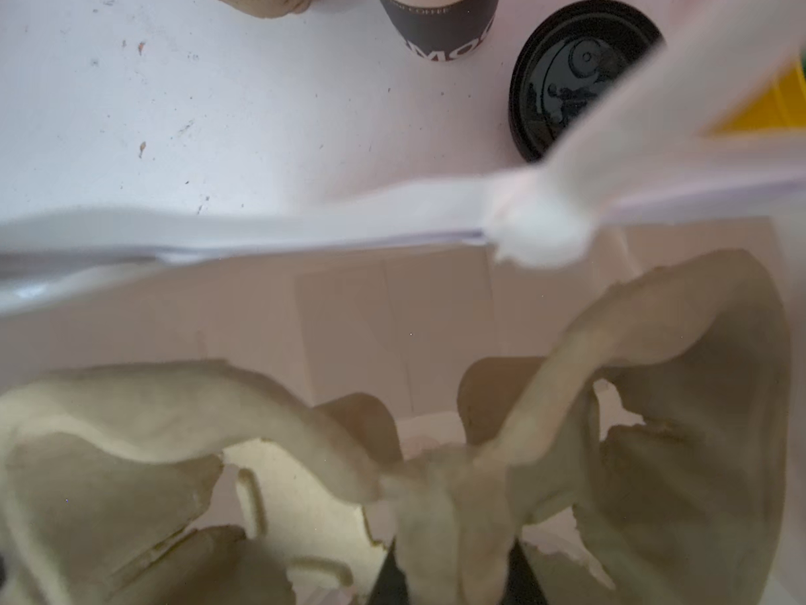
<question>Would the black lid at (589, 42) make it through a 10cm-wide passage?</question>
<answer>Yes</answer>
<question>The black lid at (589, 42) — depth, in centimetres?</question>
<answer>About 27.2cm</answer>
